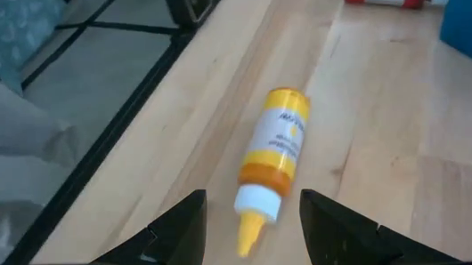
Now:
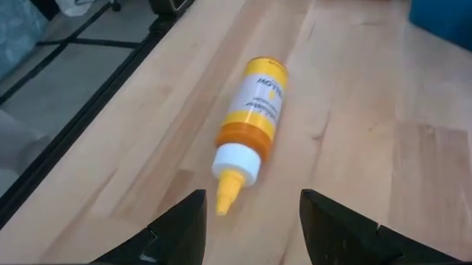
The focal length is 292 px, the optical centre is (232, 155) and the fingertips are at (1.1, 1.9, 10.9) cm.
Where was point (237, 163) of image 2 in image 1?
[258, 206]
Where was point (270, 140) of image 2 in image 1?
[290, 179]
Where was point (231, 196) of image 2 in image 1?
[251, 238]
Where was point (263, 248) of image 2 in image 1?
out of view
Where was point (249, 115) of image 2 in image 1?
[271, 155]
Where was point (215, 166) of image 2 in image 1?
[238, 207]
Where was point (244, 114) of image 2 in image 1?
[266, 154]
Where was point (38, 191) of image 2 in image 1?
[71, 215]
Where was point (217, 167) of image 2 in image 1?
[239, 209]
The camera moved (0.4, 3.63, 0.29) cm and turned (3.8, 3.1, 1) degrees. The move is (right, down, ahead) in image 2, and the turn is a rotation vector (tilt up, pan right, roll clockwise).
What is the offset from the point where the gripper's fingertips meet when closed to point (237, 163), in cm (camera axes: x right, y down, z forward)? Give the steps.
In image 1: (258, 206)
Lens distortion: small
Without the rotation = (258, 206) rotated by (-3.8, -3.1, -1) degrees = (243, 226)
Disparity in y = 226 - 163 = 63 px
Pixels from centre = 226 - 155 = 71 px
Depth = (focal length * move down - pixels from centre * move ahead) / disparity = (292 * 3.63 - 71 * 0.29) / 63 = (1059.96 - 20.59) / 63 = 1039.37 / 63 = 16.5 cm
Right of the camera = (x - centre x) * depth / focal length = (237 - 232) * 16.5 / 292 = 0.3 cm
Down from the camera = (y - centre y) * depth / focal length = (163 - 155) * 16.5 / 292 = 0.5 cm
From the fingertips = (right, down, depth) - fingertips = (0.3, 0.5, 16.5) - (1.1, 1.9, 10.9) = (-0.8, -1.4, 5.6) cm
Between the fingers? no
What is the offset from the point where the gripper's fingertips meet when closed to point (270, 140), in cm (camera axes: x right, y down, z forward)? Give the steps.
In image 1: (290, 179)
Lens distortion: small
Without the rotation = (290, 179) rotated by (-3.8, -3.1, -1) degrees = (275, 197)
Disparity in y = 197 - 140 = 57 px
Pixels from centre = 197 - 155 = 42 px
Depth = (focal length * move down - pixels from centre * move ahead) / disparity = (292 * 3.63 - 42 * 0.29) / 57 = (1059.96 - 12.18) / 57 = 1047.78 / 57 = 18.4 cm
Right of the camera = (x - centre x) * depth / focal length = (270 - 232) * 18.4 / 292 = 2.4 cm
Down from the camera = (y - centre y) * depth / focal length = (140 - 155) * 18.4 / 292 = -0.9 cm
From the fingertips = (right, down, depth) - fingertips = (2.4, -0.9, 18.4) - (1.1, 1.9, 10.9) = (1.3, -2.8, 7.5) cm
Between the fingers? no
